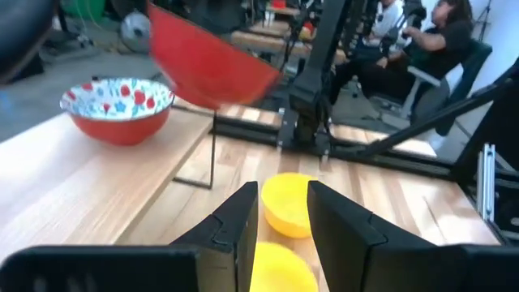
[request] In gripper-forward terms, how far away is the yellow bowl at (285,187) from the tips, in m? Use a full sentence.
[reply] In the pointing direction, the distance still to close between the jaws and the yellow bowl at (285,187) is 0.326 metres.
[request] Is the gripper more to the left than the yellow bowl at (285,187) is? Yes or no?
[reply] yes
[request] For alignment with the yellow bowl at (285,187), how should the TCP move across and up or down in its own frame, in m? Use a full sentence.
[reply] It's 0.033 metres to the right and 0.174 metres down in the gripper's frame.
